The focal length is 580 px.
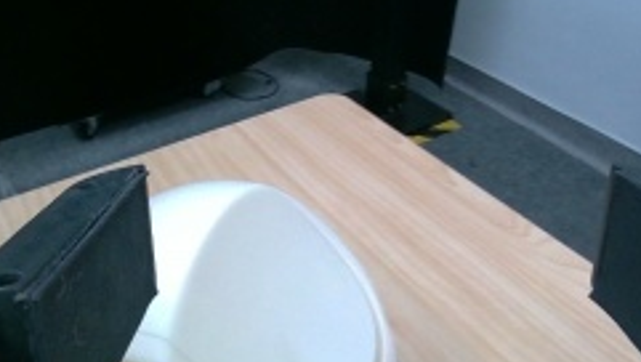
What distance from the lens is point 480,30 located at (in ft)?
5.927

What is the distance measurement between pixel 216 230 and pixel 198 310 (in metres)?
0.027

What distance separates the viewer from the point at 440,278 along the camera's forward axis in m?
0.449

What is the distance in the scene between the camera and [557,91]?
1644 mm

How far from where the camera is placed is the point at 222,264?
190 millimetres

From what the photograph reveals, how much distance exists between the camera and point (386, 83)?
66.32 inches

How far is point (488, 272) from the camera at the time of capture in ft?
1.481

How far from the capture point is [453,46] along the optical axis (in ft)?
6.337

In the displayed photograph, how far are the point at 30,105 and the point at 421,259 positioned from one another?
1299mm

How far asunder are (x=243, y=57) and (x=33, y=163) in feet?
2.087

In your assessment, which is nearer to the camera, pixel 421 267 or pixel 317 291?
pixel 317 291

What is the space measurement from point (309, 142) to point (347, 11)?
126.0cm

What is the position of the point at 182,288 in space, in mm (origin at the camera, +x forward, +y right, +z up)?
(178, -42, -33)

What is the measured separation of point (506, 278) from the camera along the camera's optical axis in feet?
1.469

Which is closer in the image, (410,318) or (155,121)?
(410,318)

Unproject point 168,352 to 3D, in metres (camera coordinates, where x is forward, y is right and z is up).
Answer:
(0.172, -0.045, -0.051)

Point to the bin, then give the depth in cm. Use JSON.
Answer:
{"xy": [261, 326], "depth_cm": 19.8}
